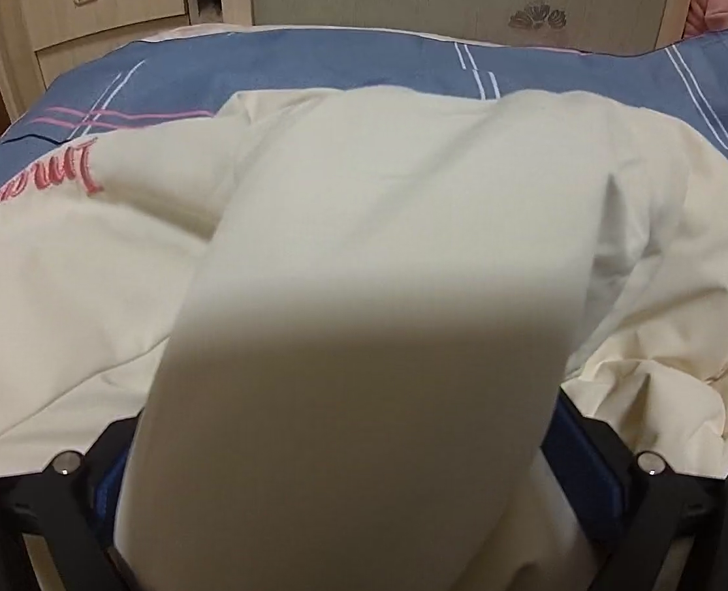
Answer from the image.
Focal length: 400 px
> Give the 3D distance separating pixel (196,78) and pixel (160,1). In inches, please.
20.2 inches
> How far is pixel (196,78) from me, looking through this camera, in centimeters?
27.4 centimeters
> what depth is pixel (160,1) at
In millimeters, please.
531 millimeters
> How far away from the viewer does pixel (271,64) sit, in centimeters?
29.7 centimeters
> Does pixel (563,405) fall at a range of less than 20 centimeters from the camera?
yes
